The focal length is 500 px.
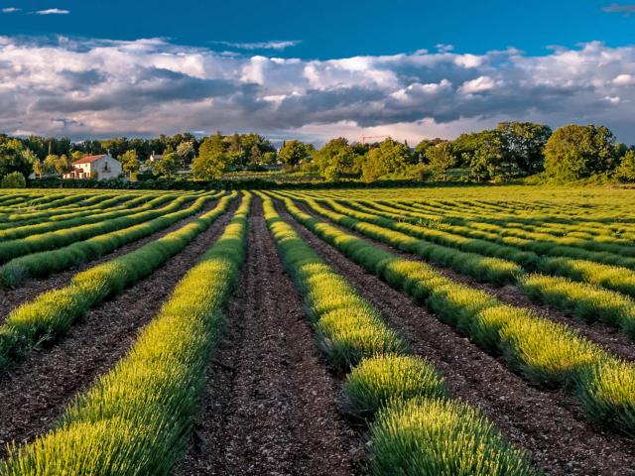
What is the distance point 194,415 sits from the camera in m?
5.09

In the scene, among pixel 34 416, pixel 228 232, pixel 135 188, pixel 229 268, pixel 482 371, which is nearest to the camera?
pixel 34 416

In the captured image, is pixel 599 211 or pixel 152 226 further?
pixel 599 211

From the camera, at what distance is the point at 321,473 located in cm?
434

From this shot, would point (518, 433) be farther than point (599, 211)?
No

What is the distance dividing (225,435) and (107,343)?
344 centimetres

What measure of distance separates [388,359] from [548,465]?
1737 mm

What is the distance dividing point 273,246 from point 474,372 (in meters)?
13.9

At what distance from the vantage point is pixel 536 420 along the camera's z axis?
209 inches

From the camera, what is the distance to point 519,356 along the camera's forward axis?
6.59 metres

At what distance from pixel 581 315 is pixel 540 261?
18.9ft

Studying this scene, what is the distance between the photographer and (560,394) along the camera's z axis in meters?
5.90

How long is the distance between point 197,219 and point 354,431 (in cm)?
2783

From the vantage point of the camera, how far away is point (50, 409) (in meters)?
5.13

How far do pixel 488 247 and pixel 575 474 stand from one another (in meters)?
13.8

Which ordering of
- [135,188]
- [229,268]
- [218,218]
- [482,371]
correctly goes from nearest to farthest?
1. [482,371]
2. [229,268]
3. [218,218]
4. [135,188]

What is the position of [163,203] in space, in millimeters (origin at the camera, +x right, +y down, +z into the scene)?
(-14599, -3234, 46398)

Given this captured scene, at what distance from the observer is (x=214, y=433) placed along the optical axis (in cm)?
493

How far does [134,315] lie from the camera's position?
914cm

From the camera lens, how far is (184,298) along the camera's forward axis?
8728mm

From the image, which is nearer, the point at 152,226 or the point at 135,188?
the point at 152,226

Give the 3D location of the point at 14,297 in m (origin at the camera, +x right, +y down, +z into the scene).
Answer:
(-6.24, 1.24, 9.87)

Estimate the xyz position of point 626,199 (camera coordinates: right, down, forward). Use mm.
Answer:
(31591, -3921, 54033)
